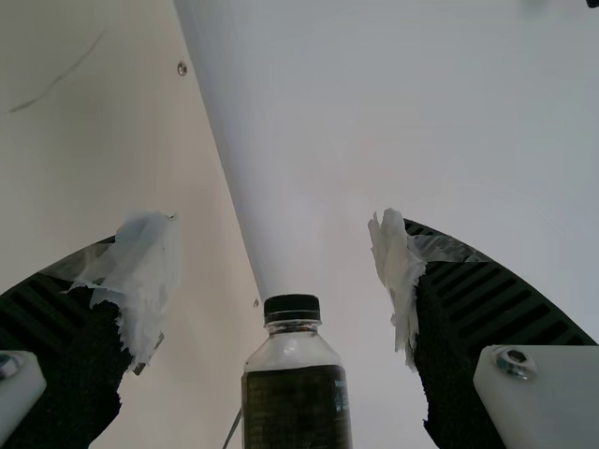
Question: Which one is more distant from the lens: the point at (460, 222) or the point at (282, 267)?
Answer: the point at (282, 267)

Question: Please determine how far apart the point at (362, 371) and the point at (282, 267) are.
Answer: 33.1 centimetres

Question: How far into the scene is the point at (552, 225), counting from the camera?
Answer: 42.8 centimetres

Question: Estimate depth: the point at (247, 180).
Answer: 55.6 centimetres

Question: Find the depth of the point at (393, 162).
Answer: 45.1 centimetres

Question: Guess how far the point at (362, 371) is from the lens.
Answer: 80.6 centimetres

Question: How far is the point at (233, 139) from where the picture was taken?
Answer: 51.4 centimetres

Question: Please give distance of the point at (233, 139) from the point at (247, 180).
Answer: 6.8 centimetres

